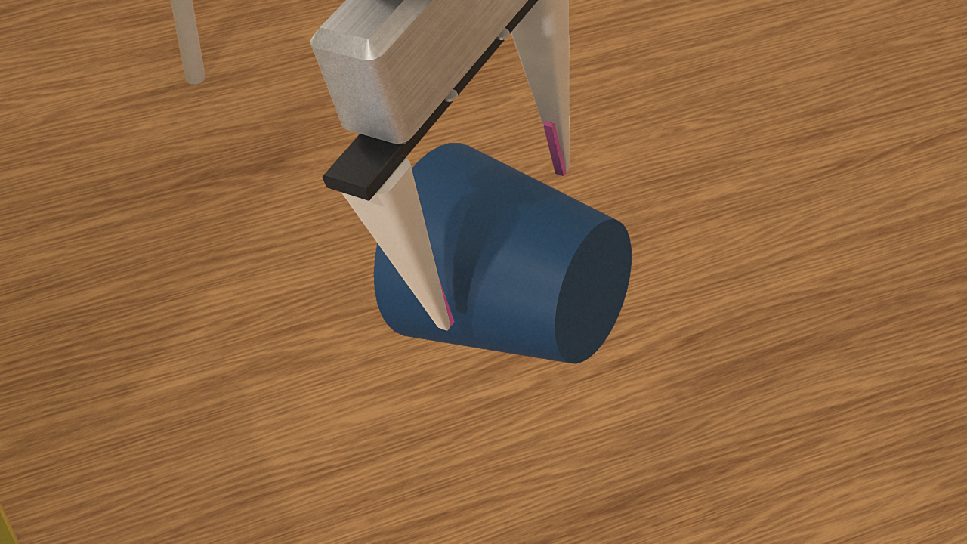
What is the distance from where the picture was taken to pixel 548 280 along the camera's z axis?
0.53 meters

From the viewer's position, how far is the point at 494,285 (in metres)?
0.53

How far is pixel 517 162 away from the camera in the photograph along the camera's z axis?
6.197ft

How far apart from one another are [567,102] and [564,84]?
0.01 meters

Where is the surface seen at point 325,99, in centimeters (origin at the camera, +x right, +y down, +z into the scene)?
(-22.0, -24.0, 195.6)

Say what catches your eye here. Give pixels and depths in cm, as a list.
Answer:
- cup (510, 261): 53.0 cm

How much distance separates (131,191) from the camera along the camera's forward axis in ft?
6.03

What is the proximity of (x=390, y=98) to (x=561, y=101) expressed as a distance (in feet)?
0.40

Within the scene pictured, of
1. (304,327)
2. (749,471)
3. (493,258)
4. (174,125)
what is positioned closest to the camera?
(493,258)

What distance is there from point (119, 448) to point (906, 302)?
968 millimetres

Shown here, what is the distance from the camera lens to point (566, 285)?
1.726 feet

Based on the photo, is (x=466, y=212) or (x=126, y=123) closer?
(x=466, y=212)

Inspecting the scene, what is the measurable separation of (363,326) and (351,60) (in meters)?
1.28

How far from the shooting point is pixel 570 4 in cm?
209.8

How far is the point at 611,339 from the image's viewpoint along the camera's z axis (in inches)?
67.17

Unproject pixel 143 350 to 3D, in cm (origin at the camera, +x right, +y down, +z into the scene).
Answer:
(-40.6, 9.4, 167.7)

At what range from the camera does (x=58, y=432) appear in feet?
5.25

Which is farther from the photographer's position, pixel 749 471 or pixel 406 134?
pixel 749 471
